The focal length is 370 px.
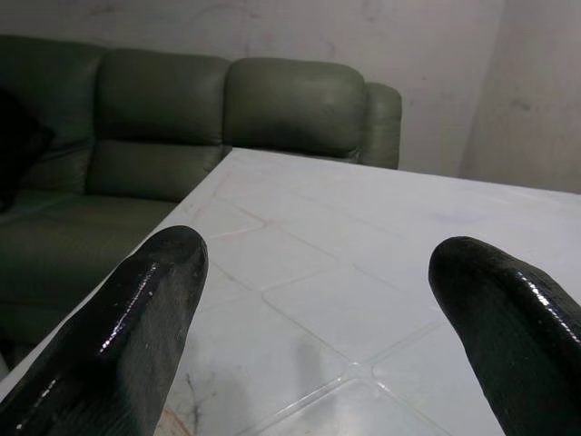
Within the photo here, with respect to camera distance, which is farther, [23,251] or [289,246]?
[23,251]

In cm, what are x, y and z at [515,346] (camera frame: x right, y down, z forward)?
(4.2, 2.5, 6.9)

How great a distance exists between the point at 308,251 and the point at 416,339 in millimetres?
155

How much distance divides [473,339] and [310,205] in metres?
0.463

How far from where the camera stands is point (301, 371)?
0.788ft

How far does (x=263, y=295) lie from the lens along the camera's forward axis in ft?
1.032

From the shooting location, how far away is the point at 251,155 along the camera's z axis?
0.821 m

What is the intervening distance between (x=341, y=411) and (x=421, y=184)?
66.5cm

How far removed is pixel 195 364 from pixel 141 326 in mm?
189

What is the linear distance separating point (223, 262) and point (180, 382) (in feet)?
0.493

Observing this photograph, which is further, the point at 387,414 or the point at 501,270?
the point at 387,414

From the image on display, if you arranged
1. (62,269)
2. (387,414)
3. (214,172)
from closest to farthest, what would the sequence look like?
(387,414)
(214,172)
(62,269)

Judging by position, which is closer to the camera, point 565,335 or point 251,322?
point 565,335

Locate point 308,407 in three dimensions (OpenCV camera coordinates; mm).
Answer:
(9, 113, 215)

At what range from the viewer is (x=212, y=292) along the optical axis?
309mm

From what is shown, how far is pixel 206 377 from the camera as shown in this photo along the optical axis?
0.225 meters

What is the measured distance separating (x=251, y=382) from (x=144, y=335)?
0.181 metres

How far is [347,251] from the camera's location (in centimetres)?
41.6

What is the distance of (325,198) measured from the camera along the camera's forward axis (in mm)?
588

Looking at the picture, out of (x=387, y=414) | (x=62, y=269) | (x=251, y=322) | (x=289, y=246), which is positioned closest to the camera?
(x=387, y=414)

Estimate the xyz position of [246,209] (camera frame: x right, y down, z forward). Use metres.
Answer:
(-0.064, -0.007, 0.500)

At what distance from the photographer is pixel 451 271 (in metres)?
0.091

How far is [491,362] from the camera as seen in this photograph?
77 mm
